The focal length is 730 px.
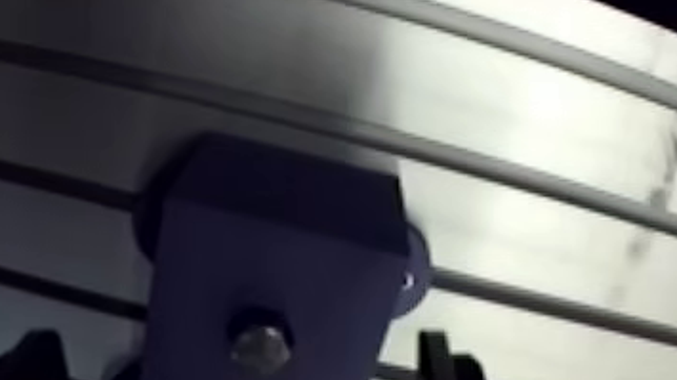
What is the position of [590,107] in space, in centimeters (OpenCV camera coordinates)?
(9.5, -3.2, 26.5)

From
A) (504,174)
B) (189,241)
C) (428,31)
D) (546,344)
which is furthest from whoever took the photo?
(546,344)

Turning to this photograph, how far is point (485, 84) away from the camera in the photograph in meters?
0.26

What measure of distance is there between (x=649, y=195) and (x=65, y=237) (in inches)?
9.47

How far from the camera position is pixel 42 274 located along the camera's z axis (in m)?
0.30

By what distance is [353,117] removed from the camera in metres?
0.27

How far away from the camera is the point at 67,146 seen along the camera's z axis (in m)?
0.28

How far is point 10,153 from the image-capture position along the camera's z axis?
0.28 meters

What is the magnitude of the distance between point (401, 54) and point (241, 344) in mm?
118

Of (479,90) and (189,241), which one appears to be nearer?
(189,241)

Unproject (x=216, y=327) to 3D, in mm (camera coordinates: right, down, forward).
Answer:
(-38, 42, 223)

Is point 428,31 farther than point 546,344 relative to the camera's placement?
No

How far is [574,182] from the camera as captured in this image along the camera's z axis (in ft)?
0.91

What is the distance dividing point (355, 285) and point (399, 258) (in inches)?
0.61

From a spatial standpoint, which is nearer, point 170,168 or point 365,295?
point 365,295

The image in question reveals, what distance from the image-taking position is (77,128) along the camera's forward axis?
275mm

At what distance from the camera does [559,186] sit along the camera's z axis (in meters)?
0.28

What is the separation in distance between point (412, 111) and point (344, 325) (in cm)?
8.8

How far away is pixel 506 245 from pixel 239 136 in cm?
11.3

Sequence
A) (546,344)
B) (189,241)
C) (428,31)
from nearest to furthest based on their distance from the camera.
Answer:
(189,241), (428,31), (546,344)

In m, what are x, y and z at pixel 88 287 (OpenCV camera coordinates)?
(-0.107, 0.040, 0.299)

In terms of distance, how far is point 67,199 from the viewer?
28.5cm

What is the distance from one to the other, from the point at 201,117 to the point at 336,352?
0.10 m
